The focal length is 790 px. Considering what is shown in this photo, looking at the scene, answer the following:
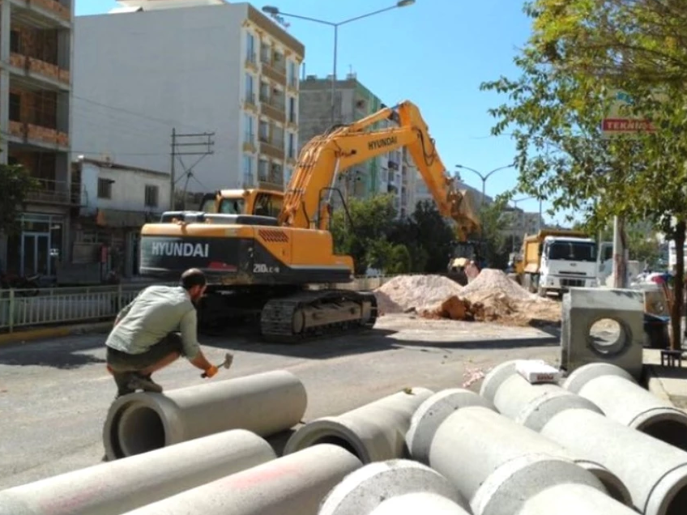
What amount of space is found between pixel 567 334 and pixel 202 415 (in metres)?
6.16

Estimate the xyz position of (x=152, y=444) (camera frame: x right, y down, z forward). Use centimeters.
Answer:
(-153, 151, 632)

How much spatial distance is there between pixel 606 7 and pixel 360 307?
40.4 feet

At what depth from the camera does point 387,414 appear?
613 centimetres

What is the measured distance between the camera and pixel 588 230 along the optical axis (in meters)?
11.9

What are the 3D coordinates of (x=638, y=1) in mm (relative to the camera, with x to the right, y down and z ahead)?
(2031, -1763, 5407)

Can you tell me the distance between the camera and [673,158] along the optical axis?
6.52 meters

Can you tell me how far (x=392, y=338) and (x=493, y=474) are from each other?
12963 mm

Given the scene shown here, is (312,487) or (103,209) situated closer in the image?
(312,487)

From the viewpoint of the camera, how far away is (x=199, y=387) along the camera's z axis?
666 cm

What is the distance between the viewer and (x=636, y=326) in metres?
10.5

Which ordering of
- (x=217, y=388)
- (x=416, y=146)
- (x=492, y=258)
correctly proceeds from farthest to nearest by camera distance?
(x=492, y=258) → (x=416, y=146) → (x=217, y=388)

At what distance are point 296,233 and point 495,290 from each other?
1030 cm

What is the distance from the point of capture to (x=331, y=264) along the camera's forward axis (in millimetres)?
16703

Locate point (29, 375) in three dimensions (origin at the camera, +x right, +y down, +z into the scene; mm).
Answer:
(-4337, 1628, 10852)

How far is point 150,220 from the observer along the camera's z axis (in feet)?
136

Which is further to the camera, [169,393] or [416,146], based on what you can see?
[416,146]

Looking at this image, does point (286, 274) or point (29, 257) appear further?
point (29, 257)

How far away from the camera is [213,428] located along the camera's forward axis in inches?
247

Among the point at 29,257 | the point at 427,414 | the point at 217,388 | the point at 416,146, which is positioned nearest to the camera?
the point at 427,414

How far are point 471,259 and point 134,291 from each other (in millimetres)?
23670

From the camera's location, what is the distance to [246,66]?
5276cm

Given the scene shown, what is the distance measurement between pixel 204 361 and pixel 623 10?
4173 millimetres
